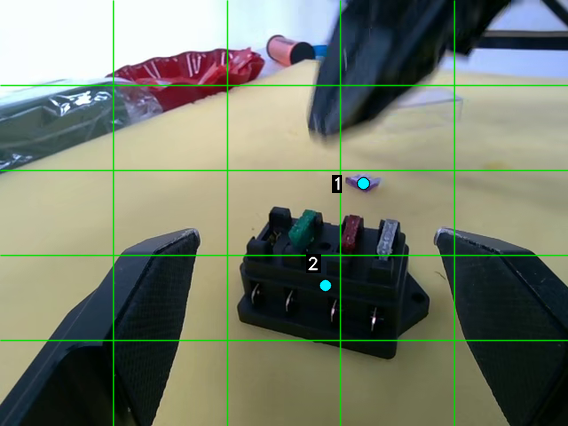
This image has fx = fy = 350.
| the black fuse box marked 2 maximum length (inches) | 3 |
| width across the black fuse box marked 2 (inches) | 2 |
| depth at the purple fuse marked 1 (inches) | 9 |
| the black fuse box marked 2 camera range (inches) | 5 |
